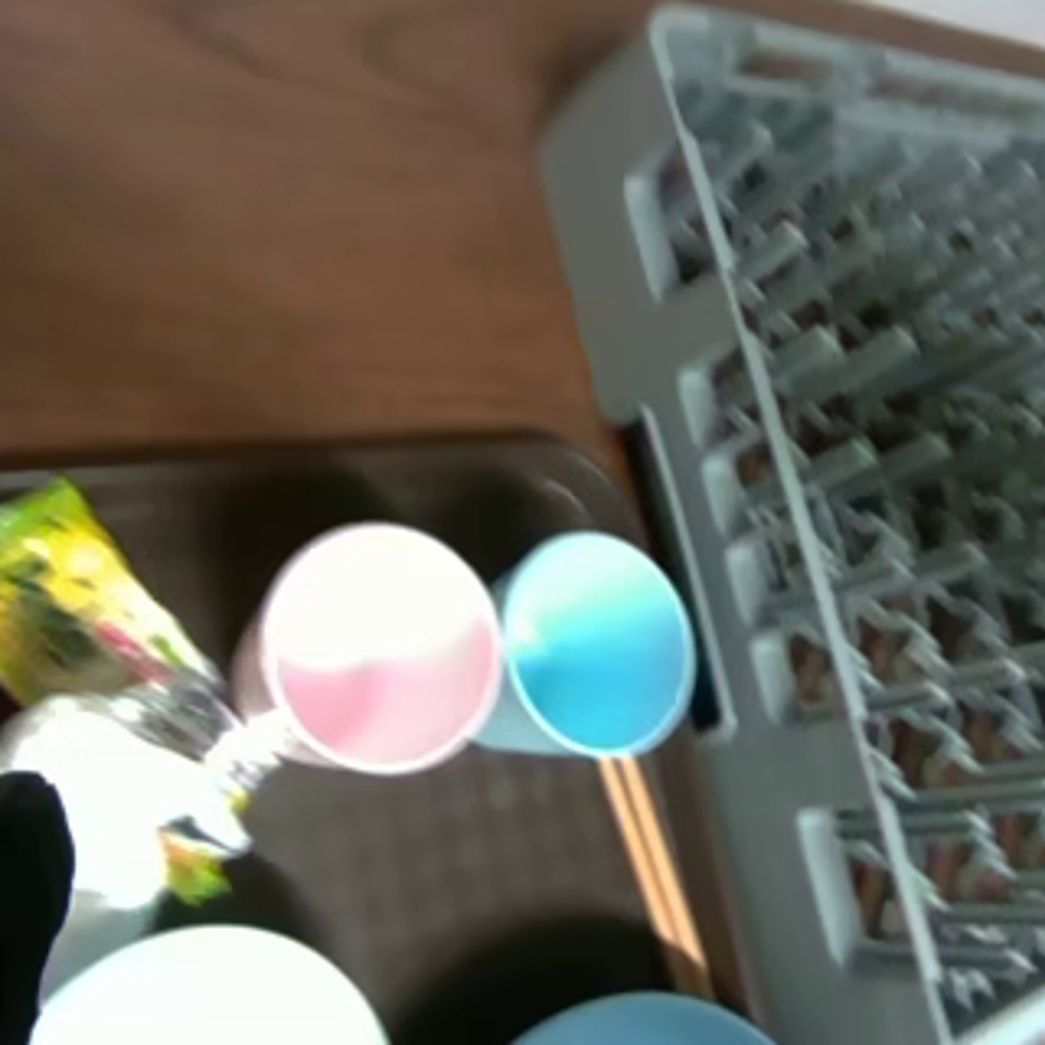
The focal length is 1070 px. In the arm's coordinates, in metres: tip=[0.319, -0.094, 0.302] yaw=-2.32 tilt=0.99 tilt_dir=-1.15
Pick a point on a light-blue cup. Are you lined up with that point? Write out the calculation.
Light-blue cup: at (589, 602)
Going straight down, the gripper lands at: (101, 892)
Offset right in the picture ≈ 0.151 m
Offset up in the picture ≈ 0.106 m
Picture right, in the arm's axes = (cos(yaw), sin(yaw)) = (cos(-2.32), sin(-2.32)) = (-0.681, -0.732)
Picture up, in the arm's axes = (-sin(yaw), cos(yaw)) = (0.732, -0.681)
Move = offset right × picture right + offset up × picture up = 0.151 × (-0.681, -0.732) + 0.106 × (0.732, -0.681) = (-0.025, -0.183) m
Goal = tip + move = (0.319, -0.094) + (-0.025, -0.183) = (0.294, -0.277) m
Length of the move = √((-0.025)² + (-0.183)²) = 0.185 m
Lined up (within 0.02 m)? 0.185 ≥ 0.02, so no
